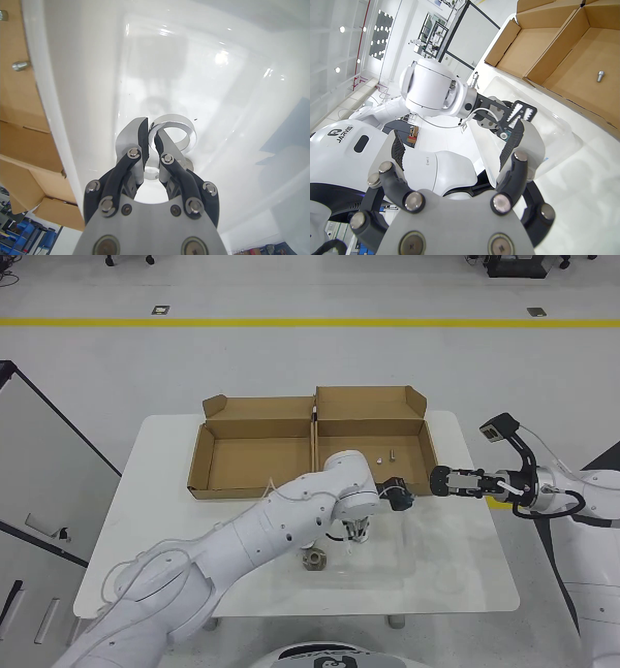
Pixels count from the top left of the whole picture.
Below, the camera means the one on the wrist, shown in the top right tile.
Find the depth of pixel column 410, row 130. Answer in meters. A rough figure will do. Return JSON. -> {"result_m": 4.34}
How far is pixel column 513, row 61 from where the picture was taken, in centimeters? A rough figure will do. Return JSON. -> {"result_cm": 49}
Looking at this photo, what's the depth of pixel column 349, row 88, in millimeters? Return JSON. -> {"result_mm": 5227}
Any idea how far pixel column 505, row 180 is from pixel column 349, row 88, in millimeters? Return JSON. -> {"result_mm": 7430}
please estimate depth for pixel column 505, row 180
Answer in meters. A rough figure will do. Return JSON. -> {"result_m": 0.07}
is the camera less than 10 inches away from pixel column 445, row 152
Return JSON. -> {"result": false}
